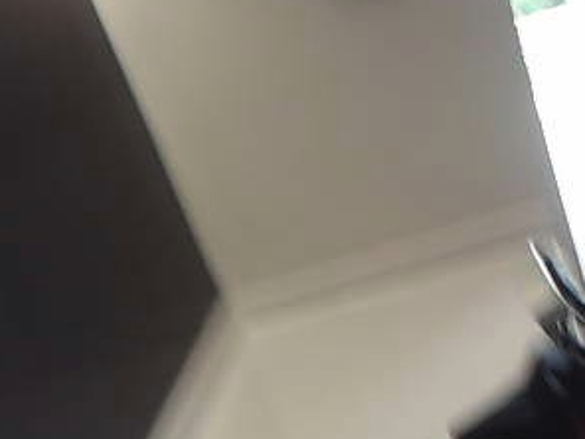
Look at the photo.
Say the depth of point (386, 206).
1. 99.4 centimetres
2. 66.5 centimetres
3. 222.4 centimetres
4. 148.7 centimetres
4. 148.7 centimetres
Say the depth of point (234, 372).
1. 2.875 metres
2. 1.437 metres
2. 1.437 metres
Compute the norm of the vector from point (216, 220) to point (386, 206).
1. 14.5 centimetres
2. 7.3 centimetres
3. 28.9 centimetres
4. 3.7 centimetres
3. 28.9 centimetres
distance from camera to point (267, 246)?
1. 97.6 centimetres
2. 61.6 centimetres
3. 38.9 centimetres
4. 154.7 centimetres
4. 154.7 centimetres
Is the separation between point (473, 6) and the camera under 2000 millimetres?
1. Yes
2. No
1. Yes
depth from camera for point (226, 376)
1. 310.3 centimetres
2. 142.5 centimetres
2. 142.5 centimetres
